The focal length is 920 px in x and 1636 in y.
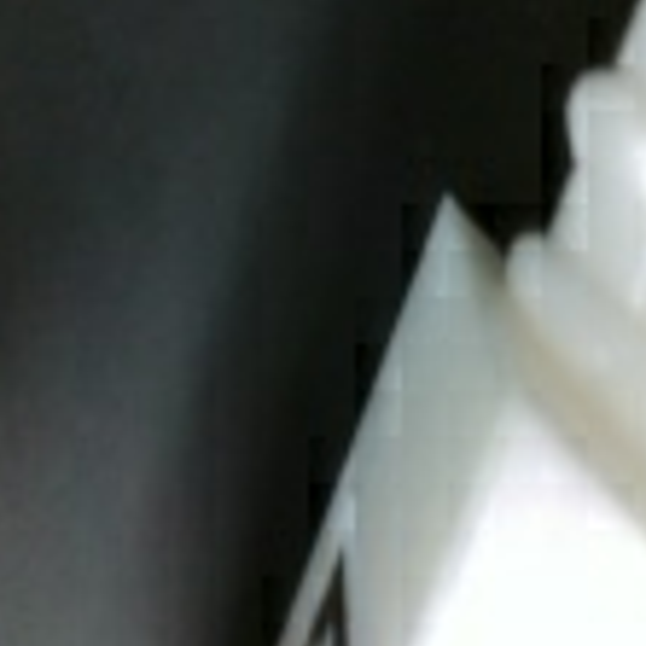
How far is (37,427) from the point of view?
3.82 inches

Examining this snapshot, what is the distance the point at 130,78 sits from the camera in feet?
0.298

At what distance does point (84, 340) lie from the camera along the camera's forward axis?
9.6 centimetres

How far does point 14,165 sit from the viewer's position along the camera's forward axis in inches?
3.62

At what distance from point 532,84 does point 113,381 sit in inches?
1.83

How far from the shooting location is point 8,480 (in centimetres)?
9.8

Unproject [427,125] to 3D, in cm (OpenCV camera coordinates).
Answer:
(1.1, -1.1, 9.2)

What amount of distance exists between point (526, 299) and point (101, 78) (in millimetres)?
43

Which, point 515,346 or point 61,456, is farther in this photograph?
point 61,456

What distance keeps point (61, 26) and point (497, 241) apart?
0.046m

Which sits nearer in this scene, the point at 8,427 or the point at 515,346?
the point at 515,346

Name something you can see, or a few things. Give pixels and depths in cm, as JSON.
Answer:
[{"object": "leg", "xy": [532, 474], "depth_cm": 7.1}]

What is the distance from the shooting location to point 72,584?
100 mm

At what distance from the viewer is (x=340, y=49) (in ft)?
0.298

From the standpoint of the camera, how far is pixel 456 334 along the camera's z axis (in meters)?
0.082

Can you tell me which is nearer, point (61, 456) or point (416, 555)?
point (416, 555)

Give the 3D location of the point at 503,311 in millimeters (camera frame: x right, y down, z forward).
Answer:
(16, -1, 80)
